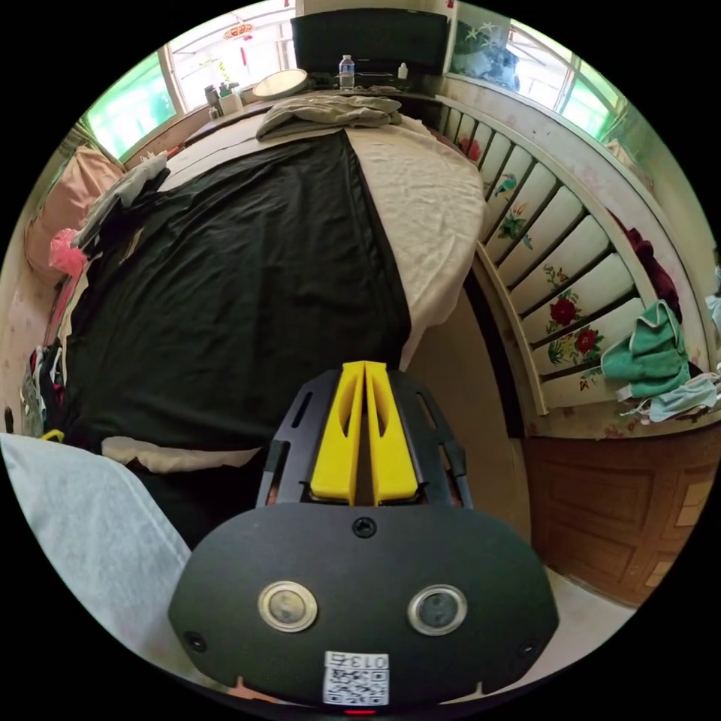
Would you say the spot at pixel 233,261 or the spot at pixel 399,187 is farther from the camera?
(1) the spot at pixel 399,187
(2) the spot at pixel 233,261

1

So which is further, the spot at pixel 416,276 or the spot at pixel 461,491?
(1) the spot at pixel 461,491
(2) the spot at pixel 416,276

2

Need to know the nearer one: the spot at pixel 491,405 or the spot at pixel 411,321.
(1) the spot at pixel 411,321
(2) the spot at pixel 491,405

1

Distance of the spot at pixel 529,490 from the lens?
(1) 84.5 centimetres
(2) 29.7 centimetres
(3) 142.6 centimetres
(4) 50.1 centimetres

1

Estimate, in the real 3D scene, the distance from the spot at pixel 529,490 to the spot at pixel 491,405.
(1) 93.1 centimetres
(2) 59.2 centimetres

2

